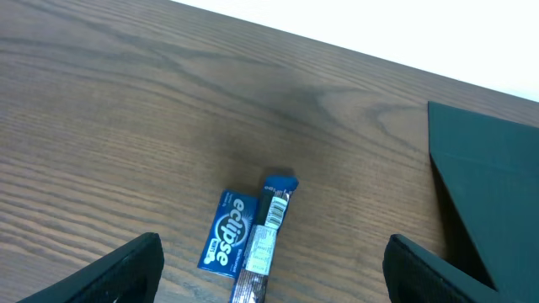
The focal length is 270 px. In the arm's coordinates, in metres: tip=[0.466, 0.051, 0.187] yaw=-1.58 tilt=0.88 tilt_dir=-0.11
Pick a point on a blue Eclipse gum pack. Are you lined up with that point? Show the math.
Blue Eclipse gum pack: at (221, 257)
Spot straight below the gripper: (245, 263)
Error right in the picture: about -0.022 m
Error up in the picture: about 0.005 m
Picture right, in the arm's axes = (cos(yaw), sin(yaw)) = (cos(-1.58), sin(-1.58)) = (-0.009, -1.000)
Picture up, in the arm's axes = (-sin(yaw), cos(yaw)) = (1.000, -0.009)
Move = error right * picture right + error up * picture up = -0.022 * (-0.009, -1.000) + 0.005 * (1.000, -0.009) = (0.005, 0.022) m
Goal = tip + move = (0.466, 0.051) + (0.005, 0.022) = (0.471, 0.073) m
Distance to move = sqrt(0.005^2 + 0.022^2) = 0.023 m
Lined up (within 0.02 m)? 0.023 >= 0.02, so no
